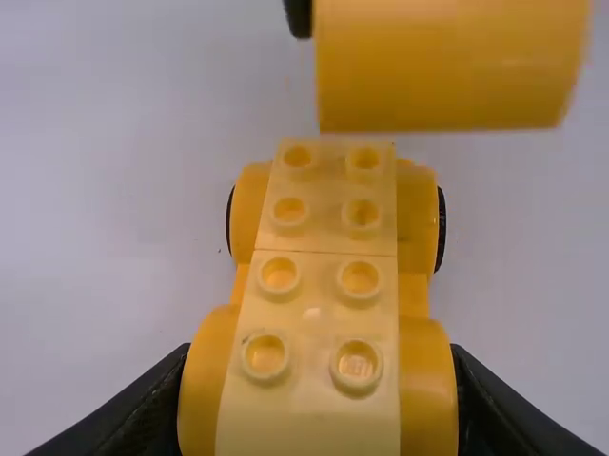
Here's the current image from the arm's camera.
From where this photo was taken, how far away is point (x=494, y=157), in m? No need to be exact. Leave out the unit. 0.14
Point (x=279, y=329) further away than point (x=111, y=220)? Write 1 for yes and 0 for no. 0
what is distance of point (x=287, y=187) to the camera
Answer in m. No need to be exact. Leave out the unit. 0.09
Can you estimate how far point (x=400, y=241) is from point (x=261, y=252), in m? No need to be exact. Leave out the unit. 0.04
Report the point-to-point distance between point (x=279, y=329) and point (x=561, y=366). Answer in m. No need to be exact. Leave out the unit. 0.08
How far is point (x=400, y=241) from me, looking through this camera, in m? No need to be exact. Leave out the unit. 0.10
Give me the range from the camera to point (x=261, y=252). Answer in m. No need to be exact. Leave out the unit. 0.08
